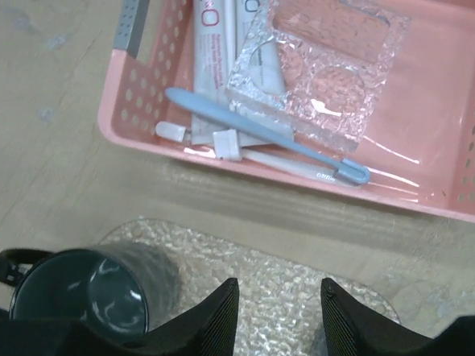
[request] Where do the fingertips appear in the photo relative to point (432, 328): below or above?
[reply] Above.
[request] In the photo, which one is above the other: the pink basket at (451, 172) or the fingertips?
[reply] The pink basket at (451, 172).
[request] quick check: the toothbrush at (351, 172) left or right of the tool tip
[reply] Right.
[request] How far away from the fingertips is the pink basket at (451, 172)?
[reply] 23.6 cm.
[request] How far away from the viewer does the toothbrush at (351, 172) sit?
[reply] 28.8 cm.
